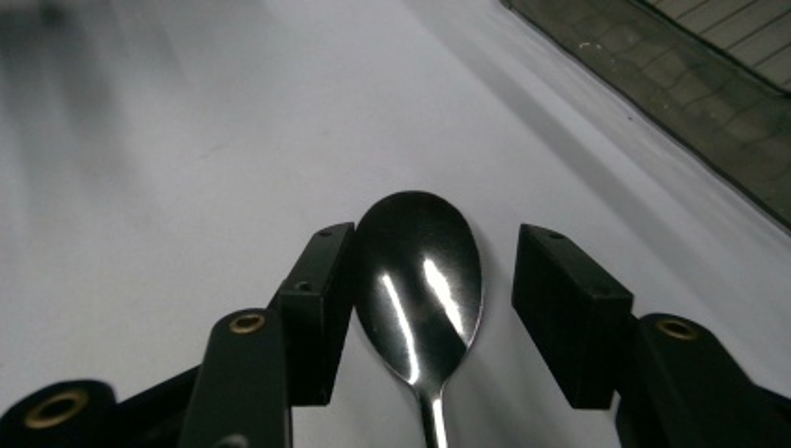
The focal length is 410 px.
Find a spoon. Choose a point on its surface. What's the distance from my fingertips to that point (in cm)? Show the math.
Where the fingertips would meet: pixel (427, 248), depth ≈ 11.2 cm
Spoon: pixel (418, 284), depth ≈ 9.4 cm
Forward = object depth - fingertip depth = 9.4 - 11.2 = -1.8 cm
Right of the fingertips ≈ -0.3 cm
Down from the fingertips ≈ 0.7 cm
Total distance = √(forward² + right² + down²) = √((-1.8)² + (-0.3)² + 0.7²) = 2.0 cm
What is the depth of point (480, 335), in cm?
10.6
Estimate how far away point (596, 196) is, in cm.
12.3
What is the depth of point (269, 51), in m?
0.176
